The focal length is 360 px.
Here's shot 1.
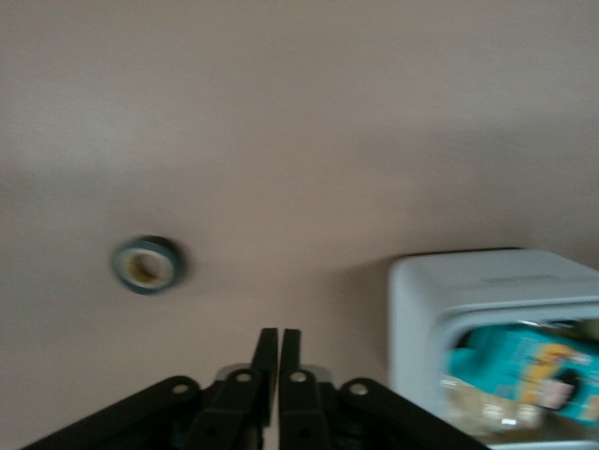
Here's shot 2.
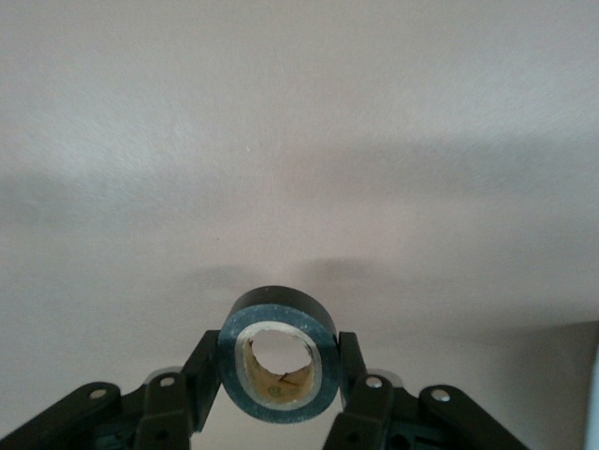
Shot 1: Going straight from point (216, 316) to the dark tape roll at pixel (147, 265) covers 7.6 cm.
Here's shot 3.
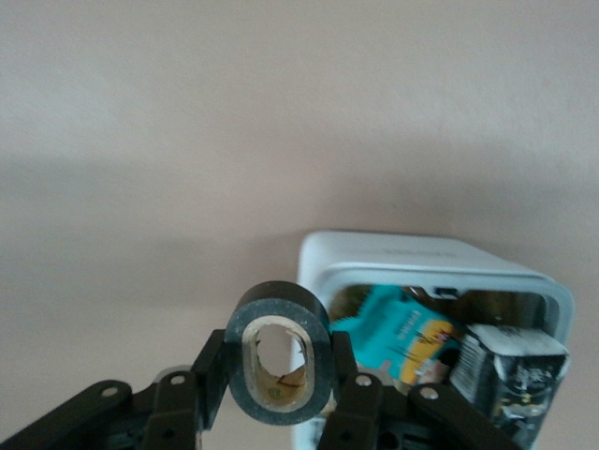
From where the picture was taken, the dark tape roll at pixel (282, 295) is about 14.4 cm away.
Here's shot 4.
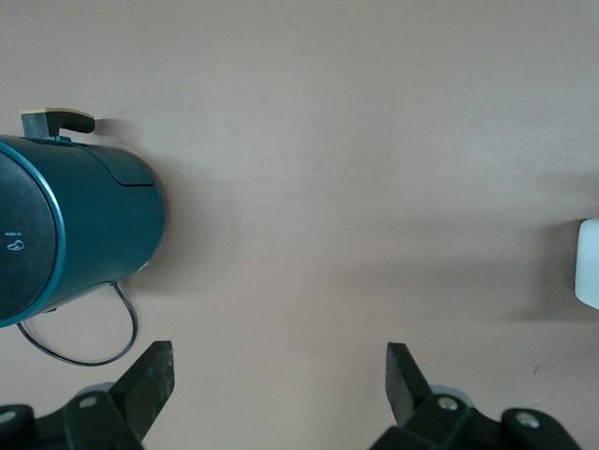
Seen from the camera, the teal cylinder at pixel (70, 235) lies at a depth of 38.8 cm.
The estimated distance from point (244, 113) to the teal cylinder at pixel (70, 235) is 32.9 cm.
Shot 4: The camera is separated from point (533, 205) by 59.9 cm.
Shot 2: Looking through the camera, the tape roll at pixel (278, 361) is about 21.8 cm away.
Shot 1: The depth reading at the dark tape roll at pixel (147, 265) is 31.5 cm.
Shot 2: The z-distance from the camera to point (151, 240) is 20.4 cm.
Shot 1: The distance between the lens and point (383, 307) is 32.9 cm.
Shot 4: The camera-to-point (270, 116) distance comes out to 59.9 cm.
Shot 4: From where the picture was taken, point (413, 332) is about 63.3 cm away.
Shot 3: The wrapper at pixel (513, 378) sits 18.3 cm from the camera.
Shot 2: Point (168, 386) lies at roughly 11.3 cm from the camera.
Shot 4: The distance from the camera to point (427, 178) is 60.1 cm.
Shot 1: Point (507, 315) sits 19.9 cm from the camera.
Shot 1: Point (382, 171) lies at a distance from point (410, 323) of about 12.4 cm.
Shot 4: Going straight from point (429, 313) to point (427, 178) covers 23.2 cm.
